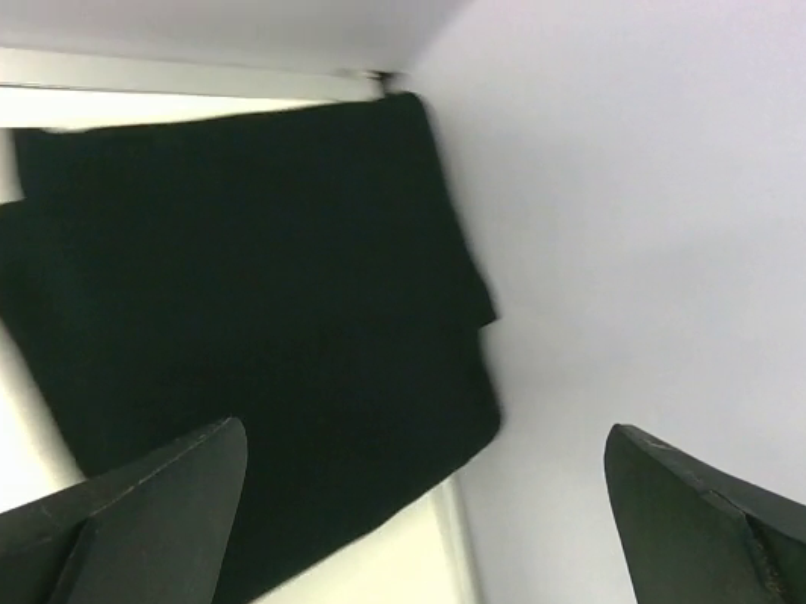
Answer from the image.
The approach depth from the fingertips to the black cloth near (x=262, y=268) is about 16.8cm.
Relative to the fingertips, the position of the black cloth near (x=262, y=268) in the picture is higher.
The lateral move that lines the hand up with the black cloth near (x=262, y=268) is 9.2cm to the left.
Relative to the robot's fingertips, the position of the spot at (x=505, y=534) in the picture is lower.
